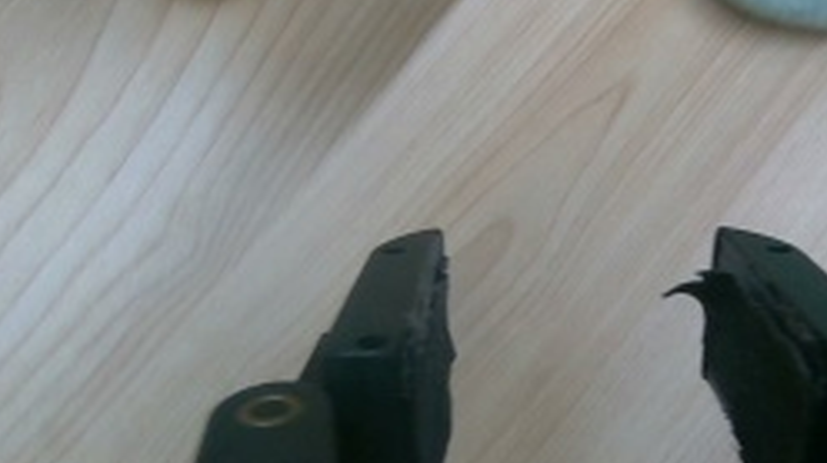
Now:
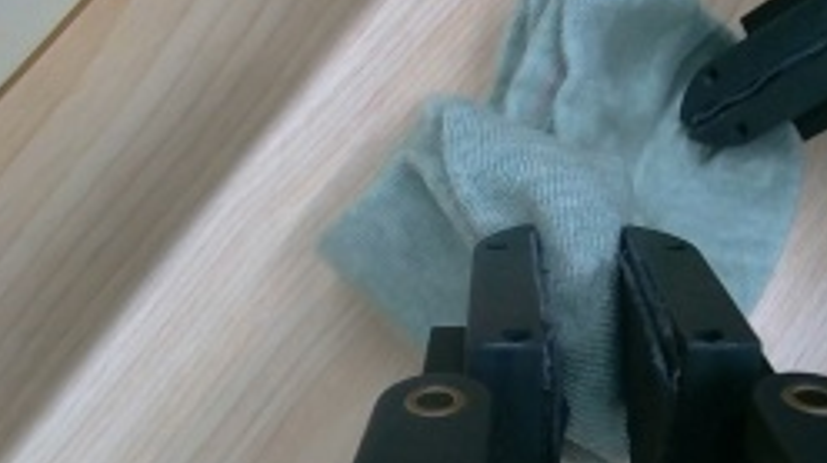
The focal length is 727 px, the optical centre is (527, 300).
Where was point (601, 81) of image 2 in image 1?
out of view
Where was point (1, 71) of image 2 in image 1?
out of view
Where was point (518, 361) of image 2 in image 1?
on the gripper
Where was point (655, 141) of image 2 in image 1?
out of view
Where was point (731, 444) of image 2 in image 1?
on the gripper
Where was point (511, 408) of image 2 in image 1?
on the gripper
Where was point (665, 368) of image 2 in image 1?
on the gripper
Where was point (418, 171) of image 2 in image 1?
out of view
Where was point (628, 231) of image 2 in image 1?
on the gripper
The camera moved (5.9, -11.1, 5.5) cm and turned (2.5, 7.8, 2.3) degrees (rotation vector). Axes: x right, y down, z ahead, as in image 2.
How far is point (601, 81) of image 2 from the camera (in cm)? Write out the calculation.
Match in image 1: out of view, so can't triangulate
Depth: about 13.9 cm
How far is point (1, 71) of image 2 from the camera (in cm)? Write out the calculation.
Match in image 1: out of view, so can't triangulate
Depth: about 13.4 cm
